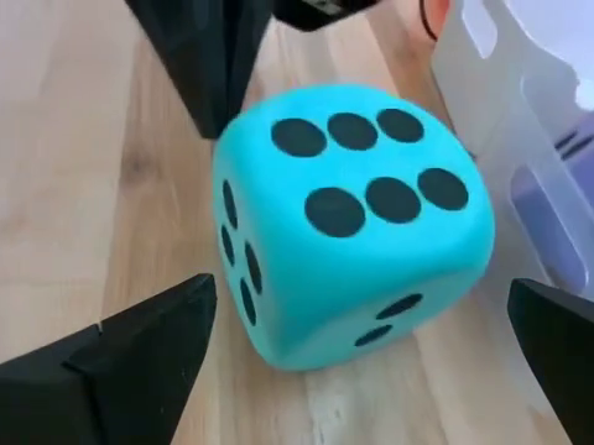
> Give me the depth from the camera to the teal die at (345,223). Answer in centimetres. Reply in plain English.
From the lens, the teal die at (345,223) is about 10.3 centimetres away.
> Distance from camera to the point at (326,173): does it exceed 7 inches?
no
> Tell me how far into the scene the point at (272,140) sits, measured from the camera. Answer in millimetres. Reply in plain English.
The camera sees the point at (272,140) at a depth of 117 millimetres.
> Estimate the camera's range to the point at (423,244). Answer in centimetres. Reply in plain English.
The distance from the camera to the point at (423,244) is 10.4 centimetres.
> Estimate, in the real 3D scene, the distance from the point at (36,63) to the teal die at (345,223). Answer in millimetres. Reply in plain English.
The distance from the point at (36,63) to the teal die at (345,223) is 226 millimetres.
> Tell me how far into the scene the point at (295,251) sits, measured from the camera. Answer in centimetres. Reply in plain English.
Measured from the camera, the point at (295,251) is 10.1 centimetres away.
